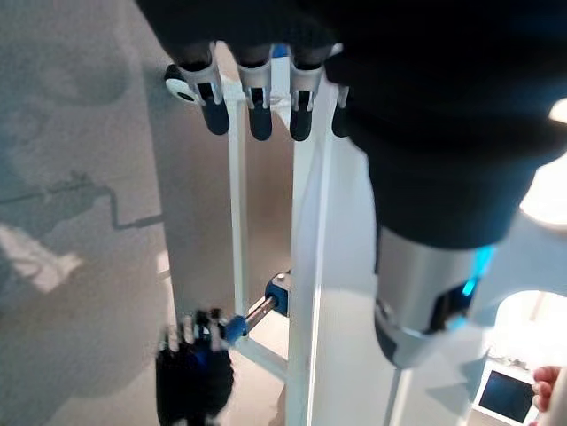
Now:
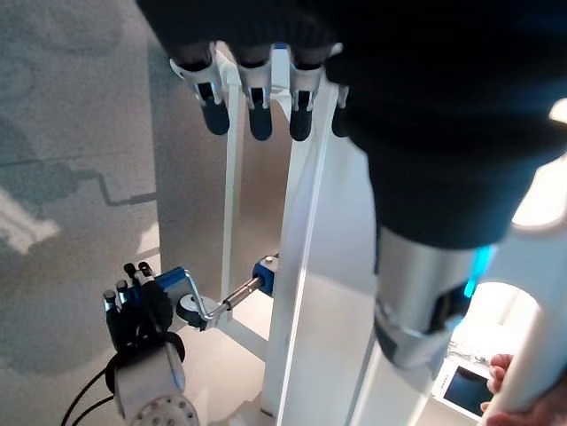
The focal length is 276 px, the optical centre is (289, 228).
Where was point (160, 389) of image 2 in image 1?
out of view
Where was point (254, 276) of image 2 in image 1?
[267, 296]
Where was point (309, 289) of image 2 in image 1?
[326, 305]
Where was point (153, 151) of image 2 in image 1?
[156, 174]
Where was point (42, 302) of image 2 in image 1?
[53, 337]
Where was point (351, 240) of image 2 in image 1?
[367, 248]
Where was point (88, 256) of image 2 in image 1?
[97, 286]
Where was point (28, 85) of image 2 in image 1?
[26, 120]
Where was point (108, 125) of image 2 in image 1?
[109, 152]
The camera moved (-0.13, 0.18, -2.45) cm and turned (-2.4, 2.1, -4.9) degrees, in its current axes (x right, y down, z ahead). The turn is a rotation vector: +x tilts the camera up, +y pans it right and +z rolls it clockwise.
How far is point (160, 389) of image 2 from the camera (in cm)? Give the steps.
Match in image 1: out of view, so can't triangulate
Depth ~ 24.7 cm
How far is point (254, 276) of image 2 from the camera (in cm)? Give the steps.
Match in image 1: (267, 296)
Lens distortion: small
Without the rotation = (267, 296) rotated by (2.4, -2.1, 4.9) degrees = (252, 282)
Parallax in y = 282 - 276 = 6 px, too small to triangulate
Depth ~ 54.2 cm
